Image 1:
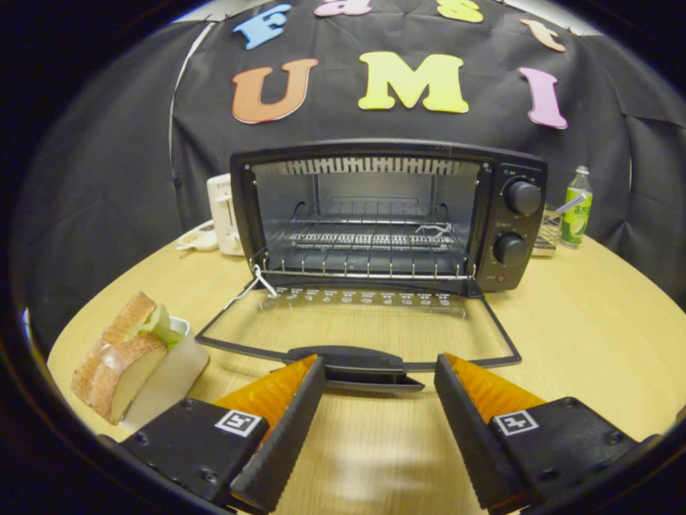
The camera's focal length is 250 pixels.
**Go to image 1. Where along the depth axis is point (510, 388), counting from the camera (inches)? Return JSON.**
{"estimate_in": 3.2}

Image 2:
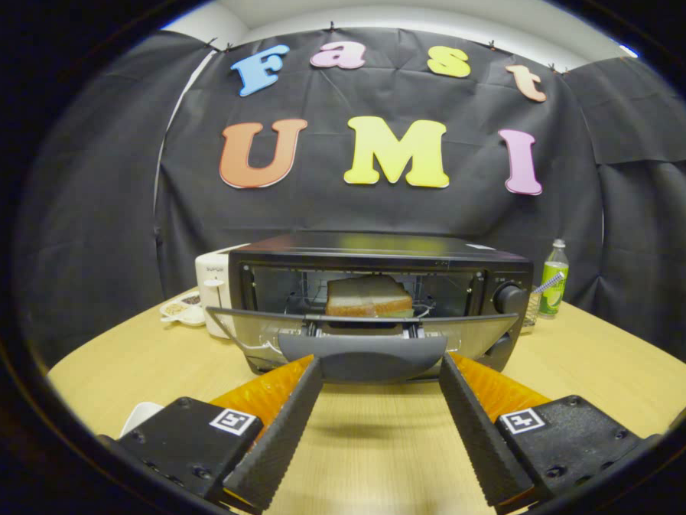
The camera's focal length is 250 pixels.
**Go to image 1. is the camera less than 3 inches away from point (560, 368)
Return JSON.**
{"estimate": false}

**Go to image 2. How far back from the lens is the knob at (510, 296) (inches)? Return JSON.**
{"estimate_in": 8.0}

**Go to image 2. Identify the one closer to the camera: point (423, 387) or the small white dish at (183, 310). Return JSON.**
{"estimate": "point (423, 387)"}

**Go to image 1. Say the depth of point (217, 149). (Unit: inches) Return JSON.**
{"estimate_in": 27.9}

